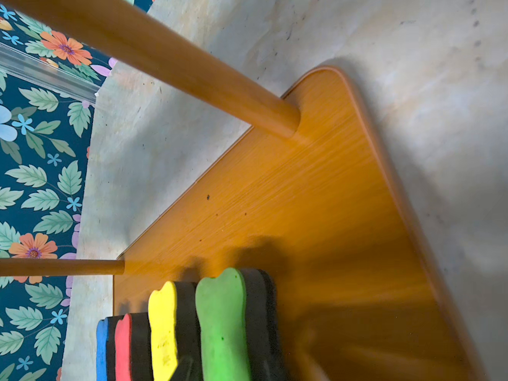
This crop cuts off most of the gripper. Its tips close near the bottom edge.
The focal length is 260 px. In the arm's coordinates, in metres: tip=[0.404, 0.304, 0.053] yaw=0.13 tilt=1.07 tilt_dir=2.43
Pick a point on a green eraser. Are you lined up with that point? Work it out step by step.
Green eraser: pixel (221, 325)
Going straight down, the gripper lands at: (243, 365)
Error right in the image ≈ -0.012 m
Error up in the image ≈ 0.013 m
Image right, in the arm's axes = (cos(yaw), sin(yaw)) = (cos(0.13), sin(0.13)) = (0.992, 0.130)
Image up, in the arm's axes = (-sin(yaw), cos(yaw)) = (-0.130, 0.992)
Move = error right × image right + error up × image up = -0.012 × (0.992, 0.130) + 0.013 × (-0.130, 0.992) = (-0.014, 0.011) m
Goal = tip + move = (0.404, 0.304) + (-0.014, 0.011) = (0.390, 0.315) m
Distance to move = √((-0.014)² + 0.011²) = 0.018 m
Lined up (within 0.02 m)? 0.018 < 0.02, so yes
